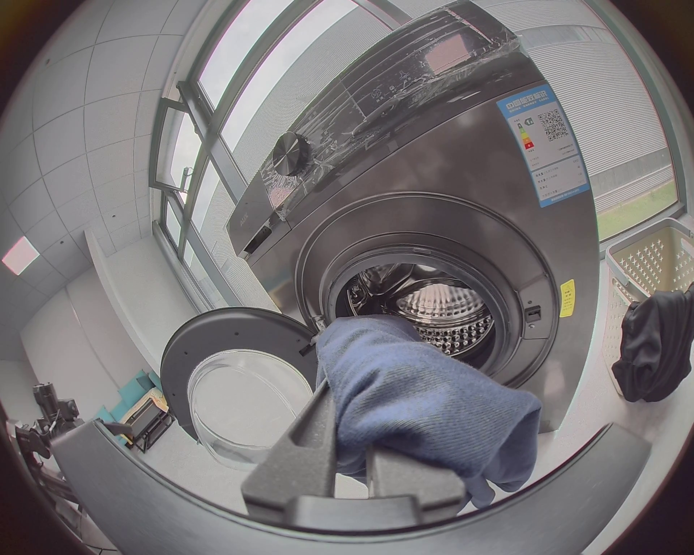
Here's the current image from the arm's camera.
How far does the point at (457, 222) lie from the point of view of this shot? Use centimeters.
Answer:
That's 18.1 centimeters.
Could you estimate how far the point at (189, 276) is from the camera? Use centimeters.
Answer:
Maybe 294.9 centimeters.
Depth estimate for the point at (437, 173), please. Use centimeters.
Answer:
Looks like 16.3 centimeters.
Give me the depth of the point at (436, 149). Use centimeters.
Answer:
That's 15.1 centimeters.
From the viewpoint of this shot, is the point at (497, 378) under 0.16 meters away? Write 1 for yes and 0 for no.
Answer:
0
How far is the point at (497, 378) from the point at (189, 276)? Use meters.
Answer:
My estimate is 4.246 meters.
